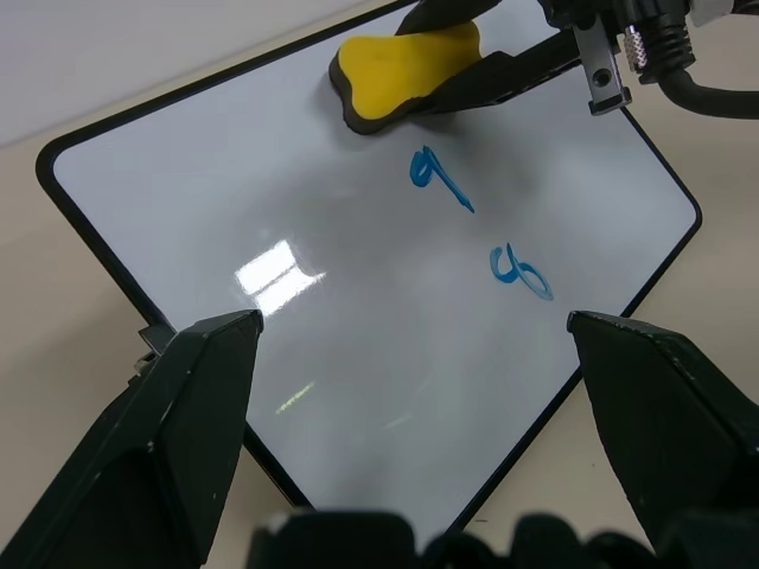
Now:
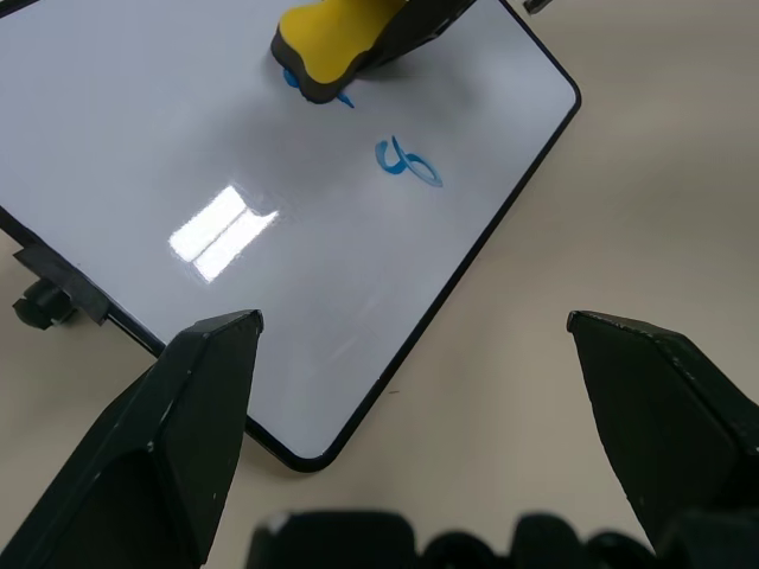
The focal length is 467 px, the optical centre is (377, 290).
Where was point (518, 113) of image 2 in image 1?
[635, 228]
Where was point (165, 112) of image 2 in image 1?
[295, 202]
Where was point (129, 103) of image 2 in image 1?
[264, 192]
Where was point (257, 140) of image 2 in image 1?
[377, 237]
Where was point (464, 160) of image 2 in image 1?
[577, 273]
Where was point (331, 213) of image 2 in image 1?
[440, 318]
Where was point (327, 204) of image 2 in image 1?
[437, 308]
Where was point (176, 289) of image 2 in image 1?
[280, 383]
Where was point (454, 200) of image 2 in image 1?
[564, 315]
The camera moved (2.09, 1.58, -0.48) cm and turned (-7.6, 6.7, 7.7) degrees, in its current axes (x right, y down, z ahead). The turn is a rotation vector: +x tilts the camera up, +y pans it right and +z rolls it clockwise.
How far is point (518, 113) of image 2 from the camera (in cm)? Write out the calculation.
Match in image 1: (635, 228)
Lens distortion: small
Corrected for the turn = (635, 228) rotated by (7.6, -6.7, -7.7) degrees = (560, 139)
Parallax in x = 560 - 518 = 42 px
Pixels from centre = 560 - 377 = 183 px
Depth = (focal length * move right - pixels from centre * move ahead) / parallax = (467 * 2.09 - 183 * (-0.48)) / 42 = (976.03 - (-87.84)) / 42 = 1063.87 / 42 = 25.3 cm
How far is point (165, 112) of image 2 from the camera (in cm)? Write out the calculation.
Match in image 1: (295, 202)
Lens distortion: small
Corrected for the turn = (295, 202) rotated by (7.6, -6.7, -7.7) degrees = (217, 149)
Parallax in x = 217 - 165 = 52 px
Pixels from centre = 217 - 377 = -160 px
Depth = (focal length * move right - pixels from centre * move ahead) / parallax = (467 * 2.09 - (-160) * (-0.48)) / 52 = (976.03 - 76.8) / 52 = 899.23 / 52 = 17.3 cm
